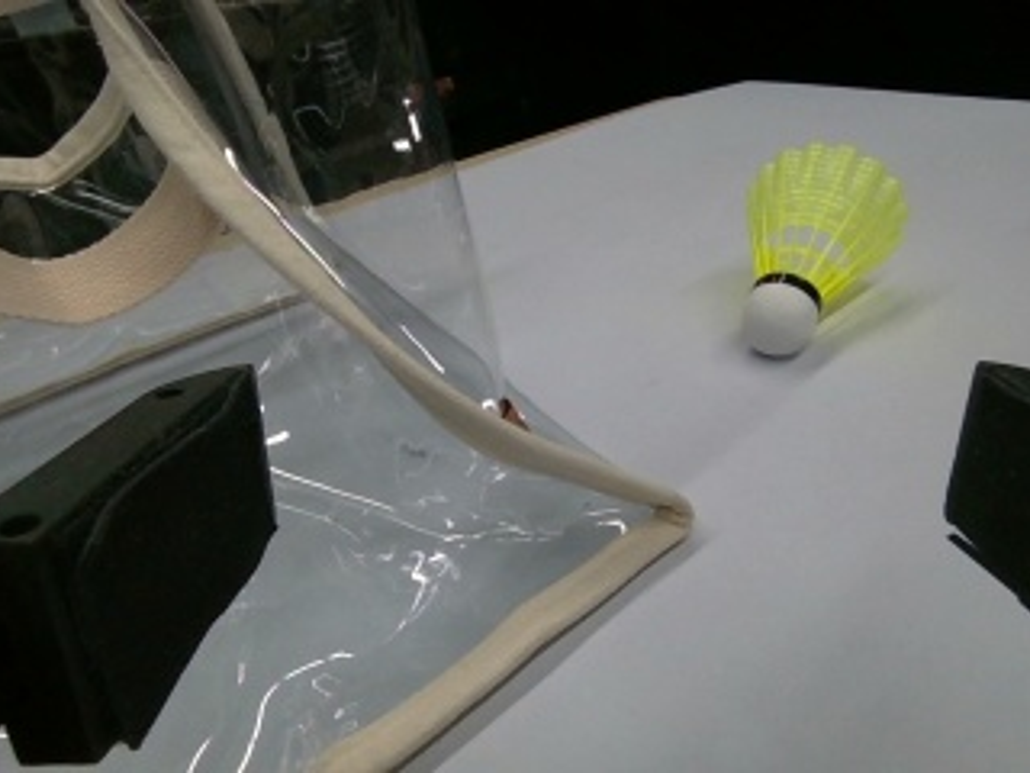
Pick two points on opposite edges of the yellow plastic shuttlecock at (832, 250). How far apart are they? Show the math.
Physical size ≈ 5.5 cm
Edge pixels: (753, 248), (888, 252)
Size in pixels = √((888 − 753)² + (252 − 248)²) = 135 px
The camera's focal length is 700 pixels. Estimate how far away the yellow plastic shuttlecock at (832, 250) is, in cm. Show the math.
Depth = focal length × physical size ÷ size in pixels = 700 × 5.5 ÷ 135 = 28.5 cm
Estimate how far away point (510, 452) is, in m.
0.160
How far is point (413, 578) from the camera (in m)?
0.179
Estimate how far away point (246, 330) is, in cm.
31.2
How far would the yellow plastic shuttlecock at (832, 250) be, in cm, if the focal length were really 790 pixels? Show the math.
Depth = focal length × physical size ÷ size in pixels = 790 × 5.5 ÷ 135 = 32.2 cm
